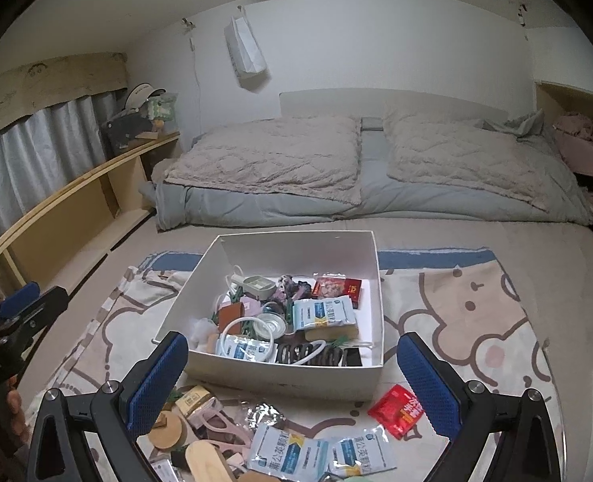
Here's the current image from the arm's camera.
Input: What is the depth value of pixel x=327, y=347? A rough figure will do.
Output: Looks like 12 inches.
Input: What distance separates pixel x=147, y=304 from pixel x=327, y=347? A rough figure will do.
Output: They're about 17 inches apart.
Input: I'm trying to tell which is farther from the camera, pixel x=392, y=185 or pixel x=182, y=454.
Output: Pixel x=392, y=185 sits farther back.
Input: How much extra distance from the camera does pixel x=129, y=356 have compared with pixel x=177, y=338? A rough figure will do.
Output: I'd say 11 inches.
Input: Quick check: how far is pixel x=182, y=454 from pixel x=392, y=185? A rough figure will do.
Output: Around 33 inches.
